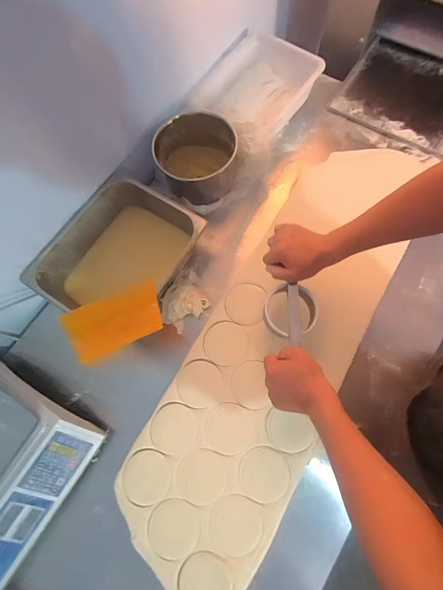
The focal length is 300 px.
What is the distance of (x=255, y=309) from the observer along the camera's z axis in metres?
0.68

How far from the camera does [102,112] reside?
2.051 feet

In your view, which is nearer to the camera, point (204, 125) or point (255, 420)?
point (255, 420)

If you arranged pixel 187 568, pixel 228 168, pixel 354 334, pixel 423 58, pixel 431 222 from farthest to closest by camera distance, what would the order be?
pixel 423 58, pixel 228 168, pixel 354 334, pixel 187 568, pixel 431 222

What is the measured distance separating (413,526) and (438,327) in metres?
0.47

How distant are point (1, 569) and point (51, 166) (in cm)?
76.6

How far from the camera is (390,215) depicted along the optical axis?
432 mm

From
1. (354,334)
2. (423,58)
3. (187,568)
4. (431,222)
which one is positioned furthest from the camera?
(423,58)

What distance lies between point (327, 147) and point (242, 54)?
357 millimetres

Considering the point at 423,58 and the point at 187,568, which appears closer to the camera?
the point at 187,568

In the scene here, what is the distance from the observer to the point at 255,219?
763 mm

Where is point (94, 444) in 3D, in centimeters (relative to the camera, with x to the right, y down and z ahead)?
(-24.7, 29.4, 61.1)

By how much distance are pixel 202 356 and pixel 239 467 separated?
23.3 centimetres

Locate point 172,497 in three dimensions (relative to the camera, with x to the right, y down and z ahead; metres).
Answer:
(-0.091, 0.391, 0.590)

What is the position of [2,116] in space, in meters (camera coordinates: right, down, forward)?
(-0.387, -0.319, 0.556)

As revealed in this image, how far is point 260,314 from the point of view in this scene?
0.68m

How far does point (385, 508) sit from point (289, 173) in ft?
2.38

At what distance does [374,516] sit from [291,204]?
67.9 centimetres

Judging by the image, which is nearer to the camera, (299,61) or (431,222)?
(431,222)

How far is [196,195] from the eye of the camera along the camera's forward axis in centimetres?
76.5

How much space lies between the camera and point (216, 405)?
2.095ft

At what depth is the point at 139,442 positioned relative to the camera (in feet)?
2.07

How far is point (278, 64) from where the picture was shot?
2.808ft
